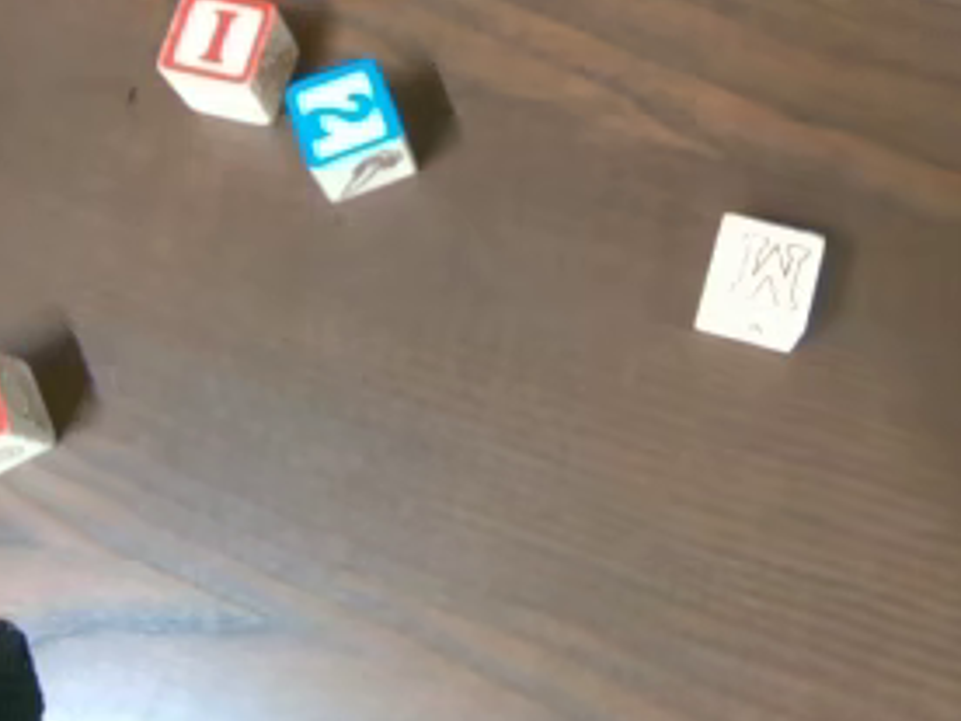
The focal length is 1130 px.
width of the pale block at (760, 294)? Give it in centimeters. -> 3.0 cm
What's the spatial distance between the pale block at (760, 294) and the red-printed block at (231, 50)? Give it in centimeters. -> 17.8 cm
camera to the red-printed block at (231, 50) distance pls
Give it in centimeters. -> 34.9 cm
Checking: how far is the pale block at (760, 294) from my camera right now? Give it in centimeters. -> 32.4 cm
